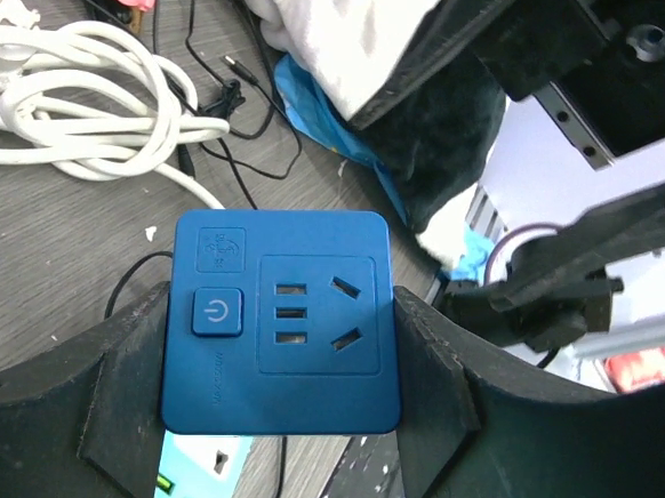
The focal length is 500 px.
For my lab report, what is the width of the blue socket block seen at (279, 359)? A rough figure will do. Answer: 6 cm
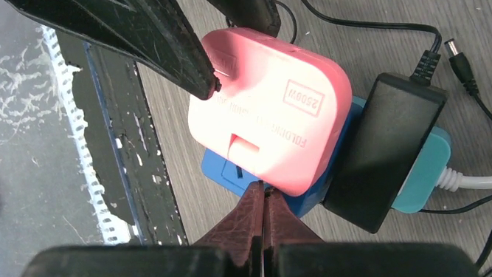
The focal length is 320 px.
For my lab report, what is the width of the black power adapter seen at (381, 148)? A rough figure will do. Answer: 3 cm
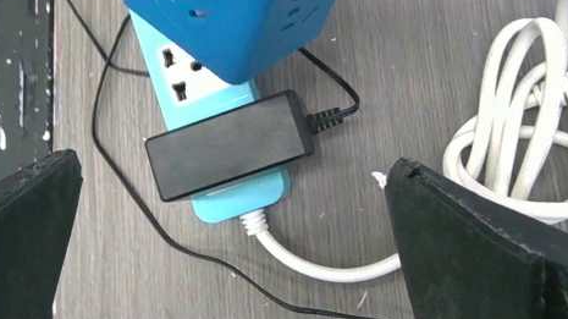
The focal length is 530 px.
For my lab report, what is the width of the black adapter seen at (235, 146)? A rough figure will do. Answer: 3 cm
